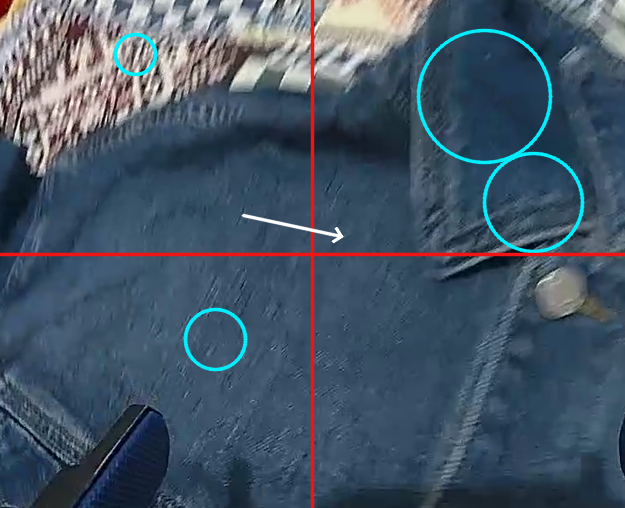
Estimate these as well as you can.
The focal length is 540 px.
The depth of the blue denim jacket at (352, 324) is 17.8 cm.
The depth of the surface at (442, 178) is 17.0 cm.
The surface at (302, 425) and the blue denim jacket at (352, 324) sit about 3.7 cm from each other.
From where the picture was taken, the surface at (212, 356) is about 18.5 cm away.
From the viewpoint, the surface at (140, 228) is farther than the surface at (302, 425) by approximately 5.4 cm.
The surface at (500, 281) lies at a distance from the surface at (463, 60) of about 7.4 cm.
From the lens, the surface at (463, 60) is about 16.2 cm away.
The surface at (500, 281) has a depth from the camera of 16.7 cm.
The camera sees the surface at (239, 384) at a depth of 17.8 cm.
